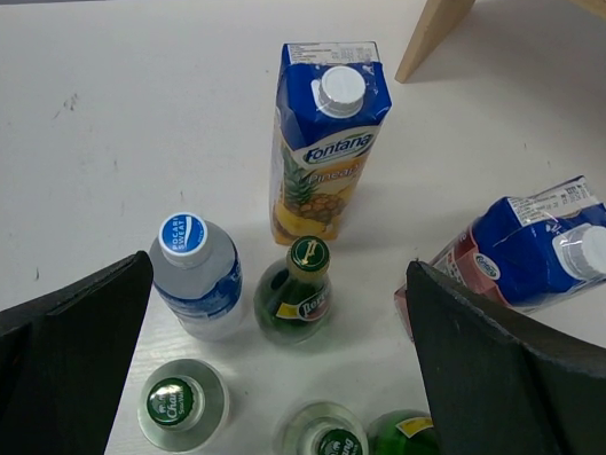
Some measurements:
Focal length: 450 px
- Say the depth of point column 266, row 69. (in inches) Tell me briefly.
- Roughly 22.9 in.
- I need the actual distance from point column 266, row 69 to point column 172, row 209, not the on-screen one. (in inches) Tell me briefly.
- Looks like 9.0 in.
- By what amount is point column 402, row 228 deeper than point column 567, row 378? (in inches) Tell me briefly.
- by 17.8 in
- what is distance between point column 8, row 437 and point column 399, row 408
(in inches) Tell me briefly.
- Just about 16.2 in.
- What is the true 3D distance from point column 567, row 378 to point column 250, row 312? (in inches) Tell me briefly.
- ~16.2 in
